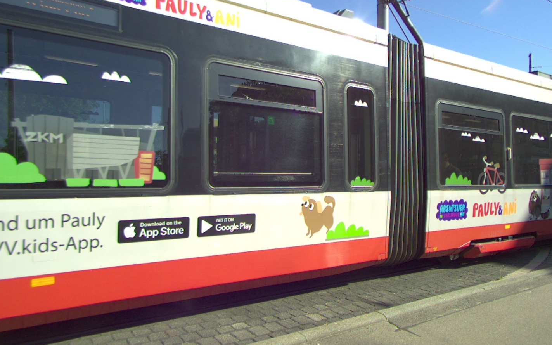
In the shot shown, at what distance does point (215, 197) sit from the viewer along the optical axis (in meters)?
3.60

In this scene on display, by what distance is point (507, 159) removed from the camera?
6.62 metres

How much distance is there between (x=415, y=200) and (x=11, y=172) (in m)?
4.82

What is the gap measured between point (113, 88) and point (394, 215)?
4204 millimetres

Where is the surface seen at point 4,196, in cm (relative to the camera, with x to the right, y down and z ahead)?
(-197, 16, 272)

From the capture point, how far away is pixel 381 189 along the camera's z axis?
492 centimetres

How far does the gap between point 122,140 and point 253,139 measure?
10.7 feet

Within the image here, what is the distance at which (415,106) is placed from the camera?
547cm

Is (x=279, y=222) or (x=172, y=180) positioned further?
(x=279, y=222)

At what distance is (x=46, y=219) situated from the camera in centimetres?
282

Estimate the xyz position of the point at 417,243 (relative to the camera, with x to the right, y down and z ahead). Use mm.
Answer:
(2049, 988, 5576)

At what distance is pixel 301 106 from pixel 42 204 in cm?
498

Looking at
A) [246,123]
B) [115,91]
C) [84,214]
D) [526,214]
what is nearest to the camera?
[84,214]

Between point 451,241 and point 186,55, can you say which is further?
point 451,241

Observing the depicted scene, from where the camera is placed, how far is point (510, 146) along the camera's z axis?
669cm

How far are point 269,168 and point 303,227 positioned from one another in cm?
252

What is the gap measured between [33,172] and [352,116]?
3.36 metres

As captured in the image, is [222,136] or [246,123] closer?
[222,136]

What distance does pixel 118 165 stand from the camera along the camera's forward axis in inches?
124

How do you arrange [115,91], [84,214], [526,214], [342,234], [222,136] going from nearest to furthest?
1. [84,214]
2. [222,136]
3. [342,234]
4. [115,91]
5. [526,214]

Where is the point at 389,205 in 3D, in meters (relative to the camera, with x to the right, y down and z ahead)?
(1.47, 0.41, 5.01)

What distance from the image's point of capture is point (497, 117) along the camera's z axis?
21.9 ft

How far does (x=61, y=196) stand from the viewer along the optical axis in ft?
9.43
